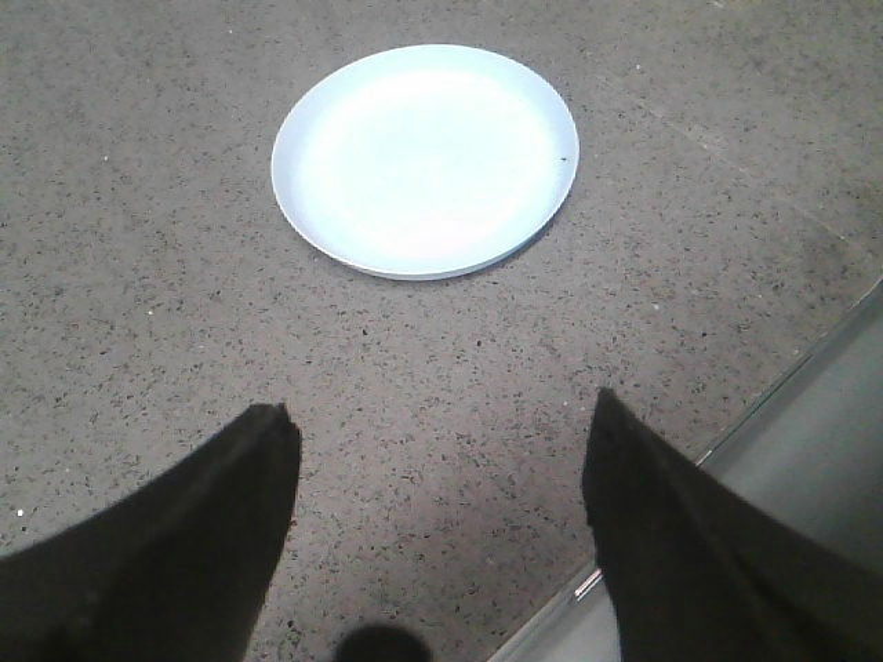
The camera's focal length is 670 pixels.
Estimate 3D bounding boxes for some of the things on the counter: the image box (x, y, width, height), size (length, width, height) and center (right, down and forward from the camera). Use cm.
white plate: [272, 44, 306, 236], [17.5, 17.3, 1.7], [-1.1, -10.6, 41.0] cm

